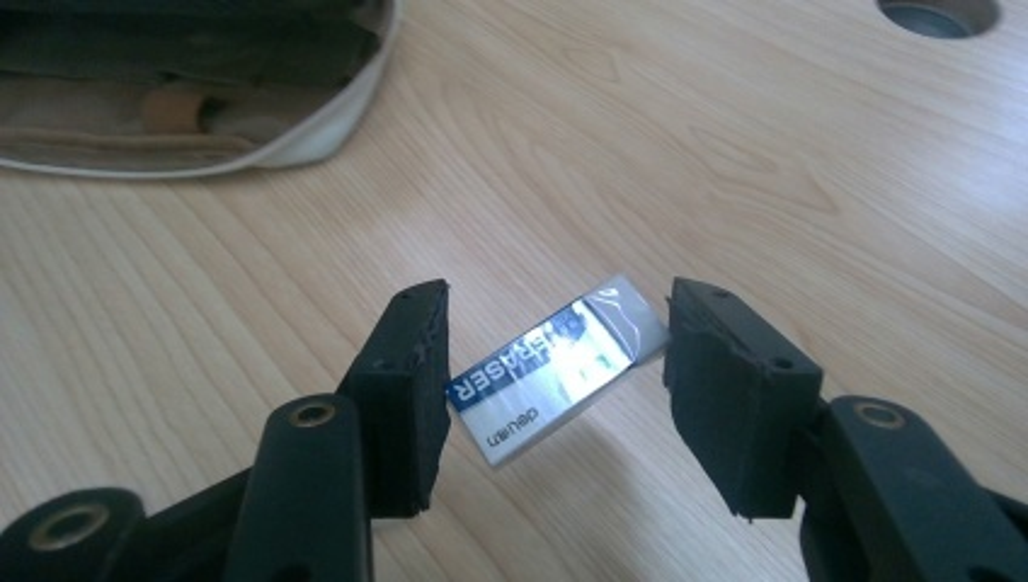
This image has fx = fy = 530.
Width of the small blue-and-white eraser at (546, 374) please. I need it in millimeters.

15 mm

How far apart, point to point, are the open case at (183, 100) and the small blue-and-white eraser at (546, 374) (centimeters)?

20.7 cm

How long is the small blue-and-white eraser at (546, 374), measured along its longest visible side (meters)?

0.037 m

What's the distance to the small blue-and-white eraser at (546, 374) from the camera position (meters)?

0.087 m

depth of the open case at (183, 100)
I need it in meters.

0.211 m

